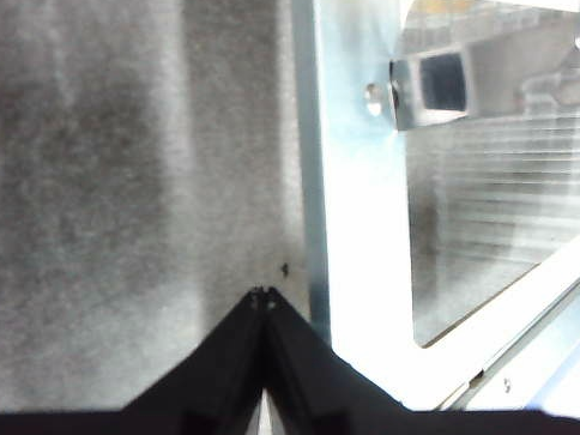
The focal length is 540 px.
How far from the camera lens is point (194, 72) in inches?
6.55

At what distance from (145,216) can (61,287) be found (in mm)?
31

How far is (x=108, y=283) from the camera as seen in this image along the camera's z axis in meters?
0.156

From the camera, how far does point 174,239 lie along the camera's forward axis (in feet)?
0.553

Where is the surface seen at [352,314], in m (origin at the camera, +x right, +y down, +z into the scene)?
(0.015, 0.024, 0.135)

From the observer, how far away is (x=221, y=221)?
0.180 m

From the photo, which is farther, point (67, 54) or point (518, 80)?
point (518, 80)

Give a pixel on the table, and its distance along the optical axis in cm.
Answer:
[52, 147], 14.0 cm

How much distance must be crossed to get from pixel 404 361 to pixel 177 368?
8.3cm

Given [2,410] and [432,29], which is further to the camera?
[432,29]

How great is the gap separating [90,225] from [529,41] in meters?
0.175

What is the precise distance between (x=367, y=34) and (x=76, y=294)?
10.3 centimetres

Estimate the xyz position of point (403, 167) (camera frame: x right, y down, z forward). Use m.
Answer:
(0.029, -0.013, 0.143)

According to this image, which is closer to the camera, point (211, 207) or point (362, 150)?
point (362, 150)

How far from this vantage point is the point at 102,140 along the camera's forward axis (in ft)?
0.487

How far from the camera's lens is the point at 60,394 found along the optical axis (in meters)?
0.150

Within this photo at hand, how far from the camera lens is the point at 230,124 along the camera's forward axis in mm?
178

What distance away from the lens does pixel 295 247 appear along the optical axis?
206 mm

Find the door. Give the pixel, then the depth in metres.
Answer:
(350,209), 0.129 metres
